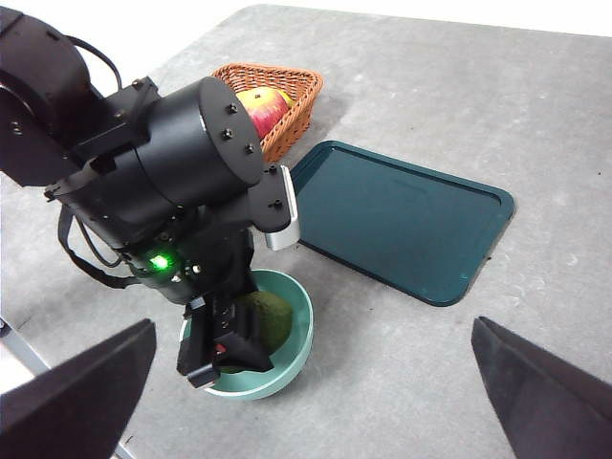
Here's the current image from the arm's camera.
- Image vertical correction to aim the fingers at the teal bowl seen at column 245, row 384: down
- the teal bowl side relative to gripper (left/right): left
- the dark tray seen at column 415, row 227 left-right relation to gripper: right
- depth of the teal bowl: 365 mm
